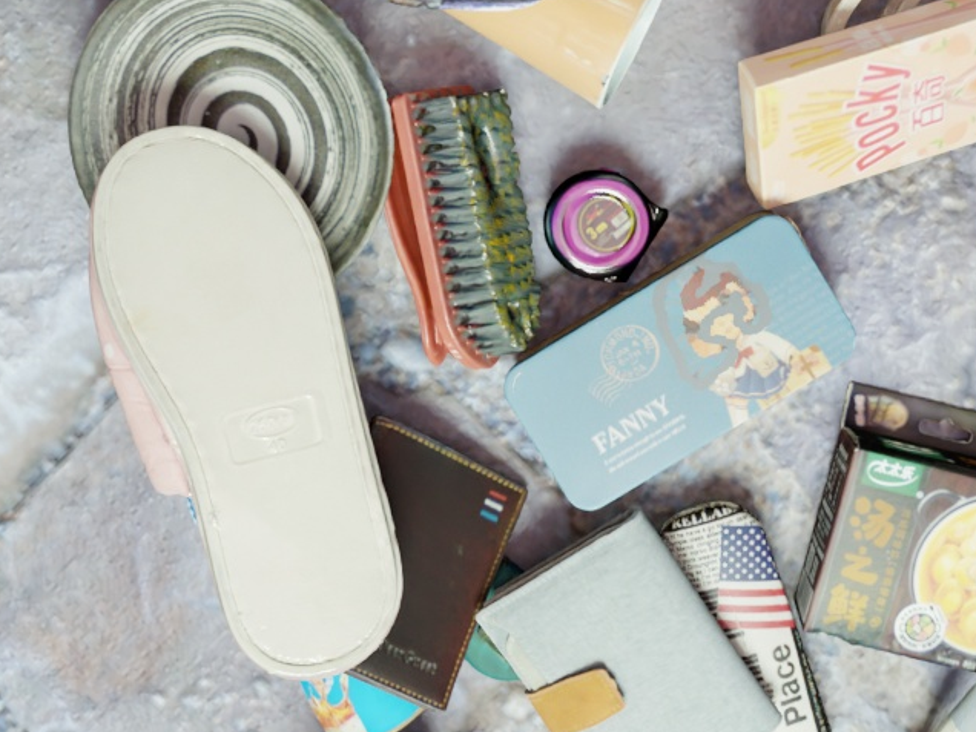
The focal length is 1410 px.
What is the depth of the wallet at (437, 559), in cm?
71.0
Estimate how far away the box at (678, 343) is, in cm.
72.4
